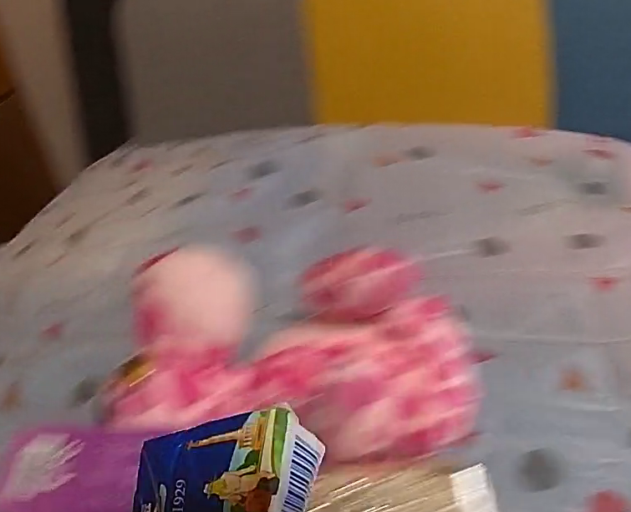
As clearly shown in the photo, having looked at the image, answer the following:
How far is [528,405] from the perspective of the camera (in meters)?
0.347

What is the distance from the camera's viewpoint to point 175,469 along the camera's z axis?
10.6 centimetres

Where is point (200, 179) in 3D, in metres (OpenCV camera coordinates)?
(-0.151, -0.106, 0.680)

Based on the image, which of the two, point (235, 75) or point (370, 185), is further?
point (235, 75)

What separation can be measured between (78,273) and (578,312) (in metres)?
0.520

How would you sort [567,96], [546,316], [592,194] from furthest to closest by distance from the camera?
[567,96]
[592,194]
[546,316]

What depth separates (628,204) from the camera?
1.696 feet

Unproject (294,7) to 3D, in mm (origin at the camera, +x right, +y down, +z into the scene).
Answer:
(-17, -425, 799)

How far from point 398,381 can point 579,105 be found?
0.672m

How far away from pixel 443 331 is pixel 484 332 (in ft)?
0.508

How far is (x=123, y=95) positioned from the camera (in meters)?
0.945

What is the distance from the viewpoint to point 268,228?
22.27 inches

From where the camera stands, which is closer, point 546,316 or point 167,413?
point 167,413

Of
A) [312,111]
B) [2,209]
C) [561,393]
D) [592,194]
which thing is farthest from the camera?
[2,209]

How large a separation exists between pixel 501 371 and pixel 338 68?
0.596 meters

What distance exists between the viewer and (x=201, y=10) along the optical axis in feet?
2.769

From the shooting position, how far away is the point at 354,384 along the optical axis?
0.212 m

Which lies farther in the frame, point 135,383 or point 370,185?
point 370,185

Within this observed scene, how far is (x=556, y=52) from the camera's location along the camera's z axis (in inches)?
27.72

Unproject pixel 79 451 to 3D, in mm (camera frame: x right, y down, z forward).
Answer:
(-116, 93, 220)

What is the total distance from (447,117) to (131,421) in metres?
0.694

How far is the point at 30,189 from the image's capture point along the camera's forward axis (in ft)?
4.237

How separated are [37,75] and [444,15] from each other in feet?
3.541
